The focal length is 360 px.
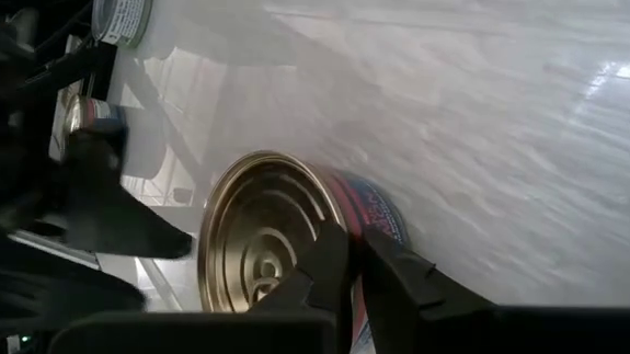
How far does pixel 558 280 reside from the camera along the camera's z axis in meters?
0.10

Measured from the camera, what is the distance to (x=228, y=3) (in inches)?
9.89

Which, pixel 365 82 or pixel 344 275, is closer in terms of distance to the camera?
pixel 344 275

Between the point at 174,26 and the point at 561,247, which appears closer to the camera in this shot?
the point at 561,247

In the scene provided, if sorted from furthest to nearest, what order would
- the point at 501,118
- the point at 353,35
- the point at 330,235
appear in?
1. the point at 353,35
2. the point at 501,118
3. the point at 330,235

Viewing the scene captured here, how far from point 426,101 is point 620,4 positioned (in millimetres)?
62

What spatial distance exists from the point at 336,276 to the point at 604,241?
8.3 centimetres

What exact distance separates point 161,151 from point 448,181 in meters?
0.26

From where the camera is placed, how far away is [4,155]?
16.3cm

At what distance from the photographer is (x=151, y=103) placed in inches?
13.03

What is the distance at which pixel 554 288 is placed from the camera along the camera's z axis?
0.10 meters

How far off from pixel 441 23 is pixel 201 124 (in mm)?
184

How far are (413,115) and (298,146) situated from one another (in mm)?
66

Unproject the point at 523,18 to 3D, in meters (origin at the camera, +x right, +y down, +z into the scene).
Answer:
(0.071, -0.054, 0.117)

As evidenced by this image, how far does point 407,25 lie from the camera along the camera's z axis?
149 mm

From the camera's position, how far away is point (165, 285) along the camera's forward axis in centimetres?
28.4

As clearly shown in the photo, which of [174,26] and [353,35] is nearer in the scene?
[353,35]

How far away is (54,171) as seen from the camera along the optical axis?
188 mm

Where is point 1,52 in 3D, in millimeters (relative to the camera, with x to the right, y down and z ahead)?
(-130, -52, 146)

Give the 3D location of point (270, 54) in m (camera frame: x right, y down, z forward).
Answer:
(-0.027, -0.074, 0.212)

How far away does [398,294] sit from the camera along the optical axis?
70 millimetres

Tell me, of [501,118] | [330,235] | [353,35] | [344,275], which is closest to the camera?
[344,275]
